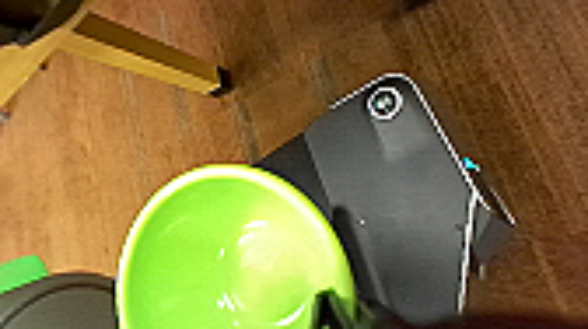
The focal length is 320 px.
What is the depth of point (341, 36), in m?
0.901
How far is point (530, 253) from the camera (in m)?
0.662
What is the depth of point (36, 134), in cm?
200.5
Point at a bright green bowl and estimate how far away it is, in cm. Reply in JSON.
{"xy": [232, 257], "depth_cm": 17.8}
